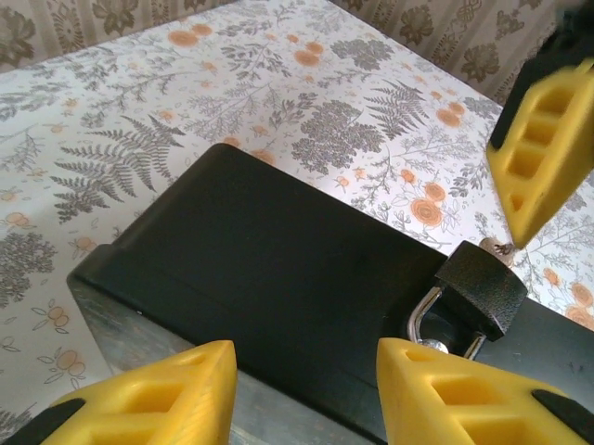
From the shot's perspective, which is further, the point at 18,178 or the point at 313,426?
the point at 18,178

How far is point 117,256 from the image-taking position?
12.6cm

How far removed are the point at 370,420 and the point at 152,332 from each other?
79mm

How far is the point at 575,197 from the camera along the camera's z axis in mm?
526

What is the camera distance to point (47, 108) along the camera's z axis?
1.221 ft

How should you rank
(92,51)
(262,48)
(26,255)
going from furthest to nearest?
(262,48)
(92,51)
(26,255)

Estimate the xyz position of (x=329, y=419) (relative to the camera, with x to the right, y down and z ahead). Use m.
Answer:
(0.009, 0.063, 0.115)

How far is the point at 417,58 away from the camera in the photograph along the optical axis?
649 millimetres

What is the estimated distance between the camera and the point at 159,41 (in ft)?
1.593

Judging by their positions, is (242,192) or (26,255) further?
(26,255)

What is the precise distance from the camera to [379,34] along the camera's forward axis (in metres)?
0.668

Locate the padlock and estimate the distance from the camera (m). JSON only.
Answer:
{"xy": [483, 289], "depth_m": 0.134}

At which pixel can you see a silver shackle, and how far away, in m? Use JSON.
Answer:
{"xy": [422, 311], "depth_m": 0.131}

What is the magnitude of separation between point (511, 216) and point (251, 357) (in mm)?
107

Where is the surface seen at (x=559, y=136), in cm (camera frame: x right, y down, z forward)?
(9.2, -3.1, 12.7)

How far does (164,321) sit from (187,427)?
0.216ft

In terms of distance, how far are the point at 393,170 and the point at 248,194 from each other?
335 mm

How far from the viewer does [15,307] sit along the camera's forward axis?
260 mm

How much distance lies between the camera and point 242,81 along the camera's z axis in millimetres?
481
